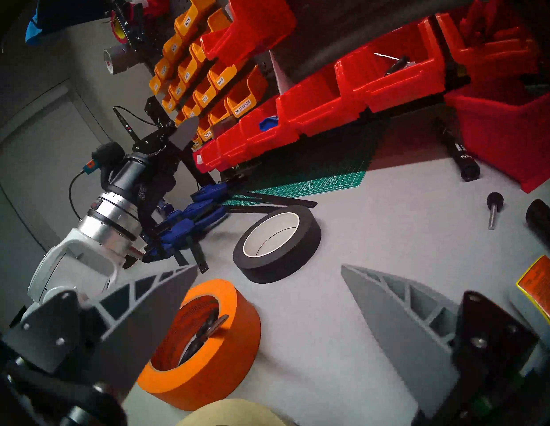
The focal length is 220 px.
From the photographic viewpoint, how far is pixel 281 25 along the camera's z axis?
319 mm

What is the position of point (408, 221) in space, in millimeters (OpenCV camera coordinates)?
(125, 8, 194)

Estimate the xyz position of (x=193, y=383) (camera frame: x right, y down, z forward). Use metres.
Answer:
(-0.055, 0.118, 0.130)

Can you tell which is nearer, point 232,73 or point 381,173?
point 381,173

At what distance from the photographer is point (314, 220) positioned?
0.244 meters

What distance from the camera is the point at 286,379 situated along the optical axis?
0.136 meters

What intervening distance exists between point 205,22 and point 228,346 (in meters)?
0.613

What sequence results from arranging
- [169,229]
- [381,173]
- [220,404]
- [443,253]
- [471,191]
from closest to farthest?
[220,404], [443,253], [471,191], [381,173], [169,229]

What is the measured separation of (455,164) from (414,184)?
53 millimetres

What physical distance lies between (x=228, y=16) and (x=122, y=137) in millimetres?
1872

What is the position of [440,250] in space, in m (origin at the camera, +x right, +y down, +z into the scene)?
(0.126, 0.029, 0.152)

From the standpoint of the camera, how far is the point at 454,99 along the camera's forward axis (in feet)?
0.571

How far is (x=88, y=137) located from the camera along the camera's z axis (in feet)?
5.666

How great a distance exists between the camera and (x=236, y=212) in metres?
0.476

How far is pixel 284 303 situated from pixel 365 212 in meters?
0.134

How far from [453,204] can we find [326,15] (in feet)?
1.225

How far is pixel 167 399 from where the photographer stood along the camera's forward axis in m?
0.134

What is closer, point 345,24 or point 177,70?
point 345,24

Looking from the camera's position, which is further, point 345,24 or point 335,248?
point 345,24

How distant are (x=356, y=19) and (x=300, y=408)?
492mm

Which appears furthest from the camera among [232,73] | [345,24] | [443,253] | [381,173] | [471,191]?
[232,73]

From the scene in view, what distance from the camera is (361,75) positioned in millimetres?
231

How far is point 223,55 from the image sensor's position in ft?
1.065
